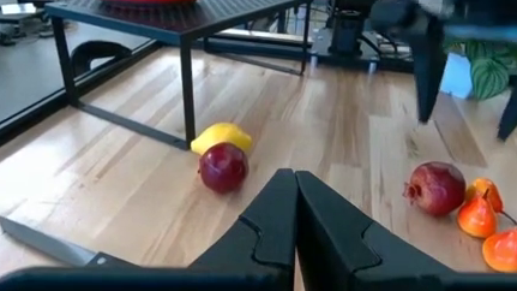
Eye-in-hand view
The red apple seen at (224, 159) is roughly 1.8 inches across.
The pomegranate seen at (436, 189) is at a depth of 13.8 inches.
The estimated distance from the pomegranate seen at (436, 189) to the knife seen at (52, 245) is 12.9 inches.
